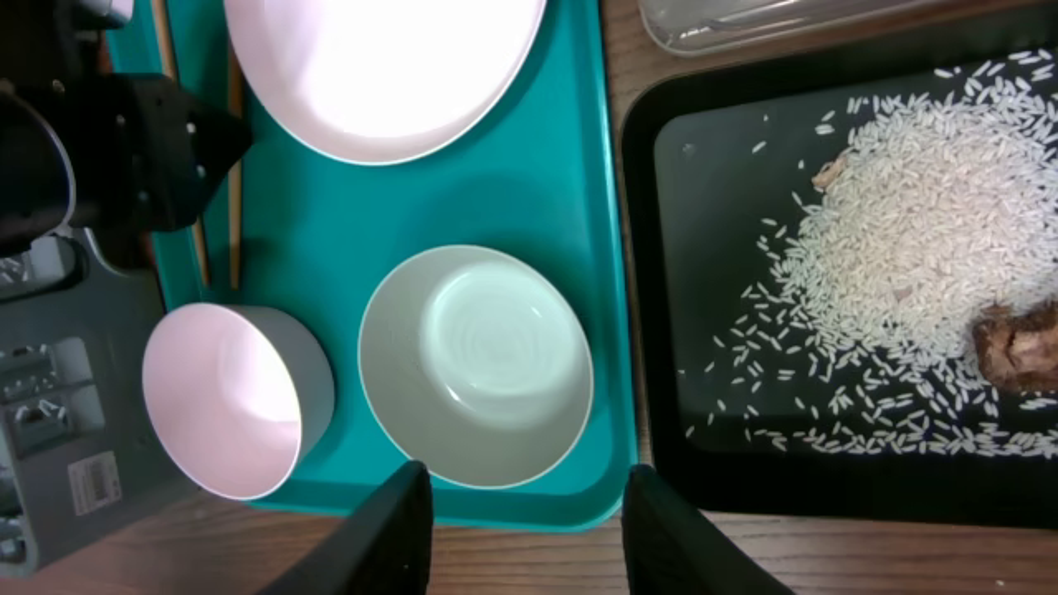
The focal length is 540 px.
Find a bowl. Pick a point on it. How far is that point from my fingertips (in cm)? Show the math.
Where the fingertips would meet: pixel (522, 492), depth ≈ 9.5 cm
Bowl: pixel (237, 369), depth ≈ 35.0 cm
Ahead = object depth - fingertip depth = 35.0 - 9.5 = 25.5 cm
Right of the fingertips ≈ -18.8 cm
Down from the fingertips ≈ 1.4 cm
Distance = √(ahead² + right² + down²) = √(25.5² + (-18.8)² + 1.4²) = 31.7 cm
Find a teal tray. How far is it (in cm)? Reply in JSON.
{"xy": [513, 192], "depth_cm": 28.2}
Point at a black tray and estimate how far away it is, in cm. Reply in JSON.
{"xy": [696, 215], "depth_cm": 25.4}
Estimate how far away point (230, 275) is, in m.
0.349
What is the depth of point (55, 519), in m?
0.312
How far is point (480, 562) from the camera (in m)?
0.331
